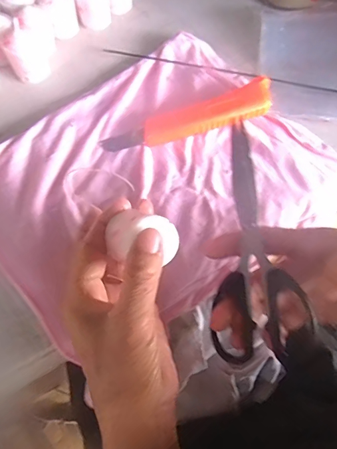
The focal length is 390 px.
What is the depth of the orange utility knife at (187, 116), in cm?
36.1
